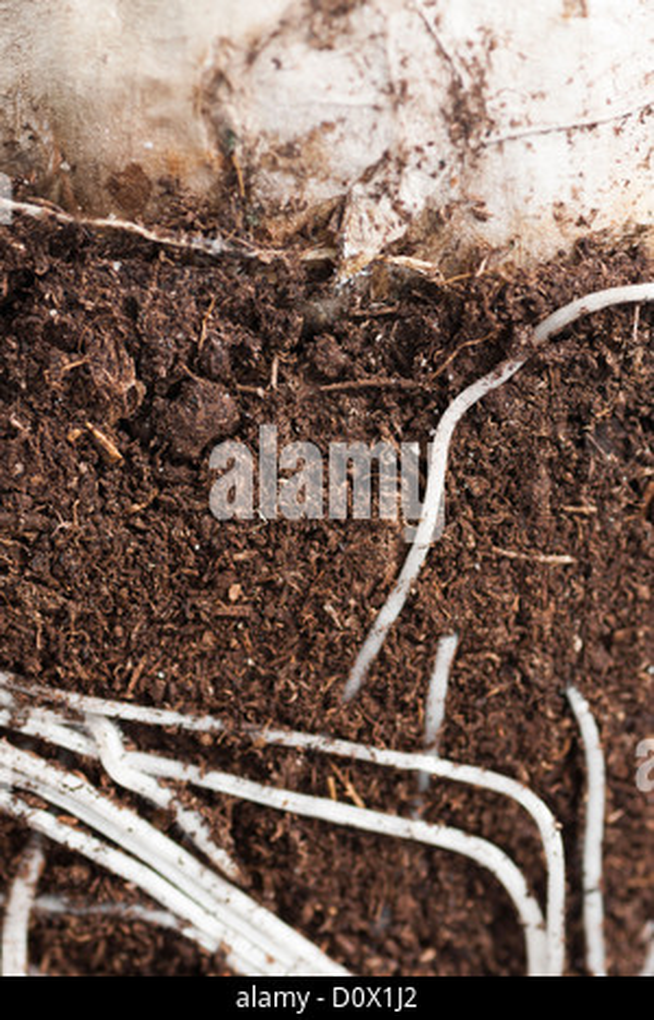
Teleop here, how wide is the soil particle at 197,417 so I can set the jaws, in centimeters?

1.4 cm

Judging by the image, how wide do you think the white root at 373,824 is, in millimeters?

3 mm

